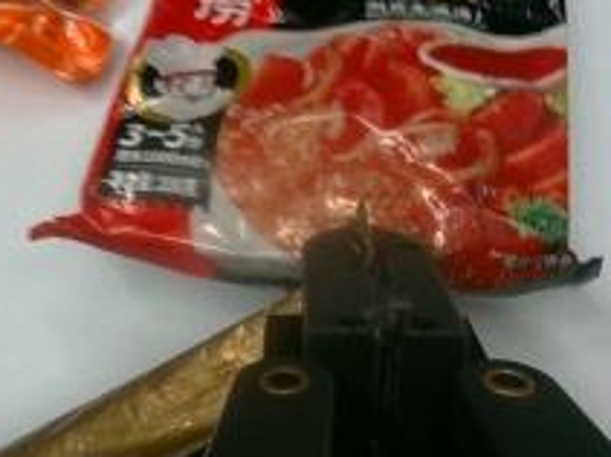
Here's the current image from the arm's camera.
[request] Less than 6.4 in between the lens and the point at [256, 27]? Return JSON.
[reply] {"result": false}
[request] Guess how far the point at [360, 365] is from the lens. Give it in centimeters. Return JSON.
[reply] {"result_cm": 8.1}
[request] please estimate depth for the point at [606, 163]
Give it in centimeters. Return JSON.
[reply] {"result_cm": 21.7}
